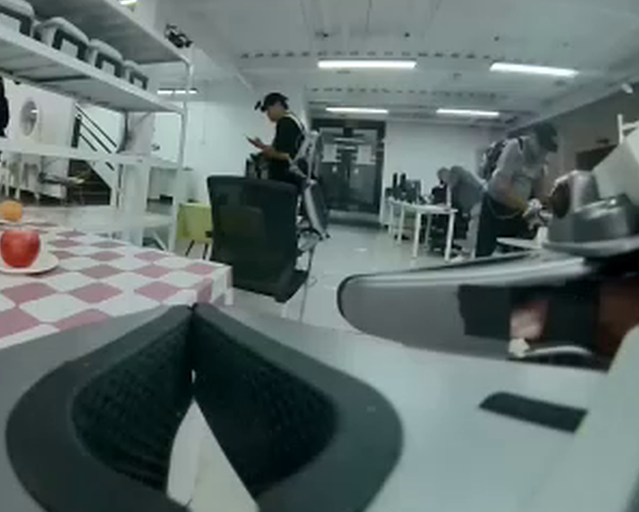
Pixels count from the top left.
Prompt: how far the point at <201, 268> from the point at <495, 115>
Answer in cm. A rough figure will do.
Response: 716

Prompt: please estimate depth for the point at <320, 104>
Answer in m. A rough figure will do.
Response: 5.74

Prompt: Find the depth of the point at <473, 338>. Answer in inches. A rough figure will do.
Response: 6

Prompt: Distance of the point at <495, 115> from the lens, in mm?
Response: 6187

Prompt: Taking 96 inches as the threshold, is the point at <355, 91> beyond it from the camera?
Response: Yes.

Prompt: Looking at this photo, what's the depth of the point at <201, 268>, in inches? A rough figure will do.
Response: 28

